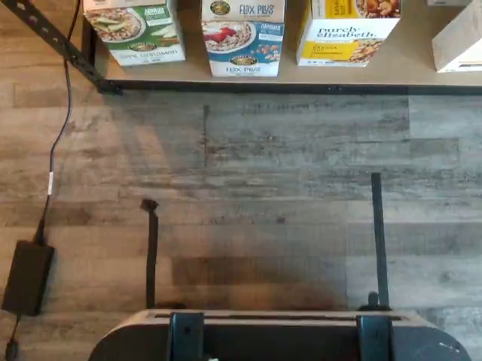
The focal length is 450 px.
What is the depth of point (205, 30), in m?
0.697
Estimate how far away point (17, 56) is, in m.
0.973
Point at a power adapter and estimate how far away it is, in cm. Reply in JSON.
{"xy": [32, 257], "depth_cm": 91.7}
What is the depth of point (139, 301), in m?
0.917
